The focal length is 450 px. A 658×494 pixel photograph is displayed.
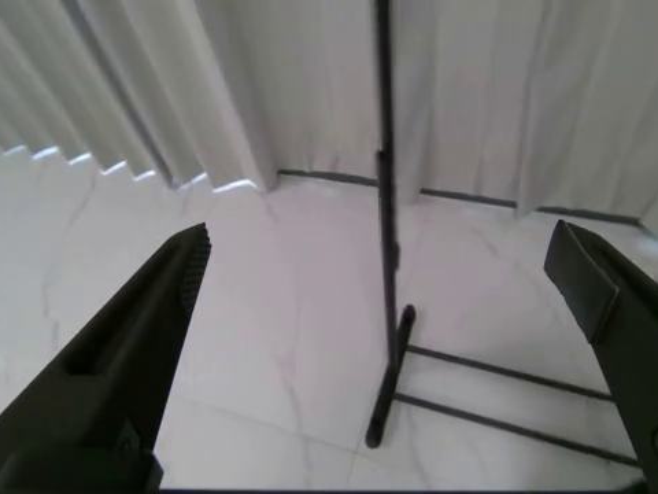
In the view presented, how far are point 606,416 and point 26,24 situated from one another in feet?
6.807

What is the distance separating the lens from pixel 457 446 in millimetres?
1062

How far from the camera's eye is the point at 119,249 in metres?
1.609

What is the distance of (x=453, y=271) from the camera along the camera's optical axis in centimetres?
138.3

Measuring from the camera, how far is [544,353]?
118.0 cm

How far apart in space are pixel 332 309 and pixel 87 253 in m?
0.927

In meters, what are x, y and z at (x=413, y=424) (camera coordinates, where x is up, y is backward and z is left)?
(-0.445, -1.107, -0.212)

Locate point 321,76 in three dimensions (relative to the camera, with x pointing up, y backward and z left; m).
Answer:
(0.535, -1.400, 0.022)

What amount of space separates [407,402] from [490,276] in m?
0.474

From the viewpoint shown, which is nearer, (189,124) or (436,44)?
(436,44)

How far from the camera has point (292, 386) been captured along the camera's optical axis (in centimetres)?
121.0

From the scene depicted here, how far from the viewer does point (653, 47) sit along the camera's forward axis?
3.406ft

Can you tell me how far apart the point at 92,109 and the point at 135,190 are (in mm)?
328

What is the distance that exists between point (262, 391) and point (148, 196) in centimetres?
95.7

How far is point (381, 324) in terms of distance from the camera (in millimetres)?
1290

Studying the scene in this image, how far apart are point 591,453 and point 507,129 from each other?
35.65 inches

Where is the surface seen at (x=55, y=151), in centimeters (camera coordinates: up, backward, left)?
(42.3, -200.8, 121.3)

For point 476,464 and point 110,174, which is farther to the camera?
point 110,174

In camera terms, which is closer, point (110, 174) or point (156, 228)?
point (156, 228)

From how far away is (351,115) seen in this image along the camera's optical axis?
1.483m

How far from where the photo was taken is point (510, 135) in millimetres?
1355

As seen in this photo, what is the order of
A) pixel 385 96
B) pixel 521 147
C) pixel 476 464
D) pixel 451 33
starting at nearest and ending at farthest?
pixel 385 96 < pixel 476 464 < pixel 451 33 < pixel 521 147

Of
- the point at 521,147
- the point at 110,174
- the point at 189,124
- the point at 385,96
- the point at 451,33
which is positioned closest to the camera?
the point at 385,96
